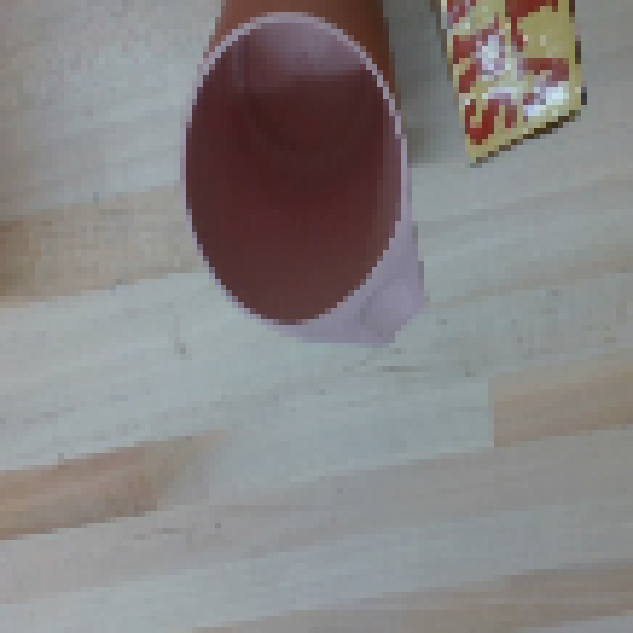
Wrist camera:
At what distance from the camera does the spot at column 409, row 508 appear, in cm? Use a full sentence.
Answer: The spot at column 409, row 508 sits 38 cm from the camera.
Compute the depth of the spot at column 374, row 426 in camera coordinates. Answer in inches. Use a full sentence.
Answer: The spot at column 374, row 426 is at a depth of 14 in.
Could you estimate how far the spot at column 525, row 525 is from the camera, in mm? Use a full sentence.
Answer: The spot at column 525, row 525 is at a depth of 385 mm.
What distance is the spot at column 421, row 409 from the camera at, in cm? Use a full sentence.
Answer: From the viewpoint of this photo, the spot at column 421, row 409 is 36 cm away.
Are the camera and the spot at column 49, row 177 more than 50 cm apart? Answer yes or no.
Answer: no
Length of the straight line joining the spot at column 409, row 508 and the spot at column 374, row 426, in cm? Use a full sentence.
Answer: A straight line from the spot at column 409, row 508 to the spot at column 374, row 426 would be 4 cm long.
